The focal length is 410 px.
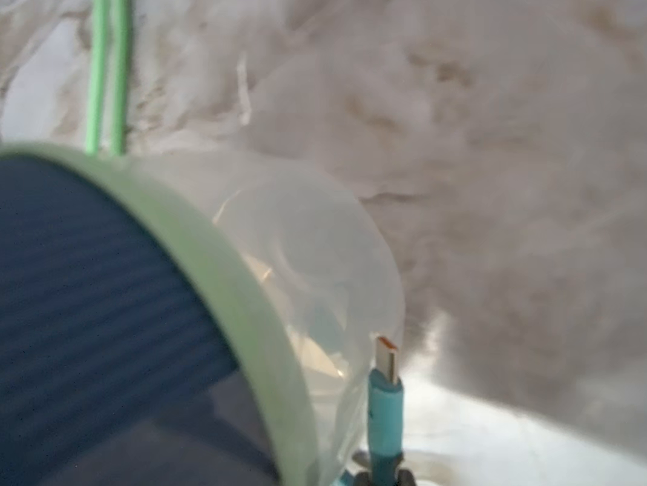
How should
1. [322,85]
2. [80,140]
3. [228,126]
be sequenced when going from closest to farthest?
[322,85] < [228,126] < [80,140]

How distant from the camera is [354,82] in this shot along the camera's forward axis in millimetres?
103

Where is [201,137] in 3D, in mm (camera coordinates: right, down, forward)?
(-36, -30, 135)

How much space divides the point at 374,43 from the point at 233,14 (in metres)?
0.043

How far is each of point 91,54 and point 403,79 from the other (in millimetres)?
113

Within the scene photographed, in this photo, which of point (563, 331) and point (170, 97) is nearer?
point (563, 331)

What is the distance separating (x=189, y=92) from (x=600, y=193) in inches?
4.57

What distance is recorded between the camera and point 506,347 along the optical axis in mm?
96

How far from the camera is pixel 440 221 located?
9.8 centimetres

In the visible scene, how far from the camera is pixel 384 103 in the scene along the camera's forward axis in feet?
0.326

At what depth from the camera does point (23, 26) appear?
168 mm

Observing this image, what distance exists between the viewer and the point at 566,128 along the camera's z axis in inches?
3.10

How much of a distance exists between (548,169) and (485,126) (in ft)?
0.053

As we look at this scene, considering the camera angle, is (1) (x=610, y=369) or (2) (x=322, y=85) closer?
(1) (x=610, y=369)

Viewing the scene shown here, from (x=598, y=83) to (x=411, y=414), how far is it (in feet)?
0.301

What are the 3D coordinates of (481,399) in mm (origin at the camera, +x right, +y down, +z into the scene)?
(43, 39, 103)

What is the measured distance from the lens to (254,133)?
0.403 ft

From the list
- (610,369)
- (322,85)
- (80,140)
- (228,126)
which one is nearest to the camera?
(610,369)

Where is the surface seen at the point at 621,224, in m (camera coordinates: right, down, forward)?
(0.063, -0.004, 0.077)

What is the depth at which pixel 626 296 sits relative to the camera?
0.079 meters

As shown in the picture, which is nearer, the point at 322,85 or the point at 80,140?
the point at 322,85

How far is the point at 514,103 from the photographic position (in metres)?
0.083
